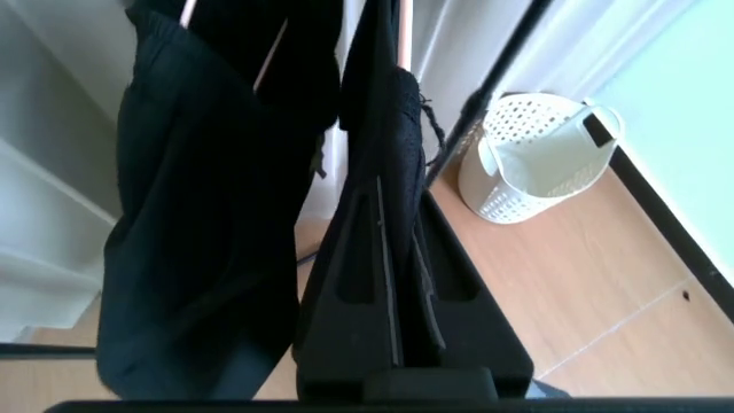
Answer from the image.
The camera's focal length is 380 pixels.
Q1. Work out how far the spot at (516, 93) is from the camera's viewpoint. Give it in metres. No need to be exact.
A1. About 1.24 m.

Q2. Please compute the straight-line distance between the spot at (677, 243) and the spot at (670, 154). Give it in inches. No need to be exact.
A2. About 14 in.

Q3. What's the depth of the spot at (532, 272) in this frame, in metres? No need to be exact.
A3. About 1.37 m.

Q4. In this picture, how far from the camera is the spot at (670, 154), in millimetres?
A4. About 1336 mm.

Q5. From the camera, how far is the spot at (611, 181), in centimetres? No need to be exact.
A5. About 153 cm.

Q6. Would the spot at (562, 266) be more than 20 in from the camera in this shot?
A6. Yes.

